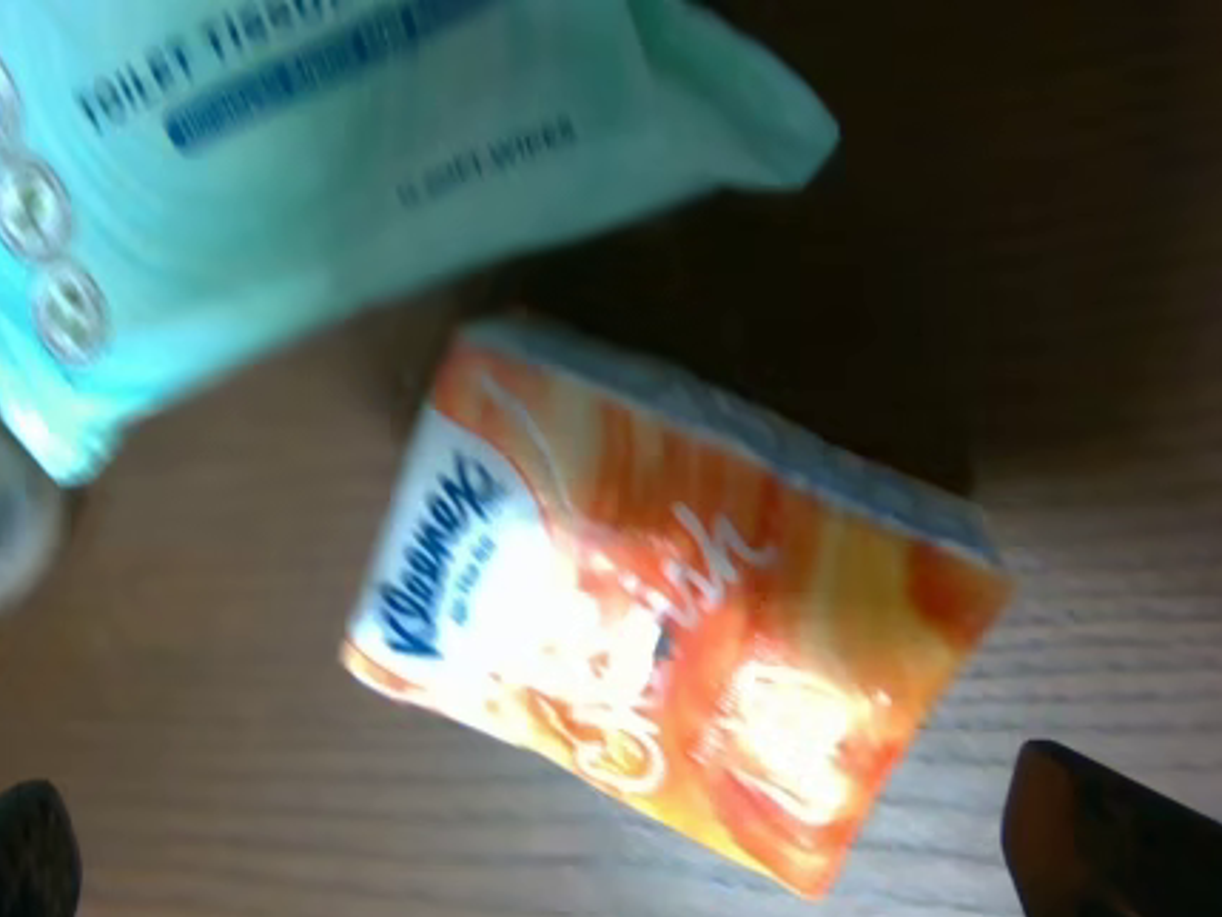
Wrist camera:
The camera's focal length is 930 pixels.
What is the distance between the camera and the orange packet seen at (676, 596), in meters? Roughly 0.111 m from the viewpoint.
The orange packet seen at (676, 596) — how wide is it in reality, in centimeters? Just about 6.8 cm.
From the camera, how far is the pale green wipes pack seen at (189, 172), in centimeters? 11.7 cm, roughly.
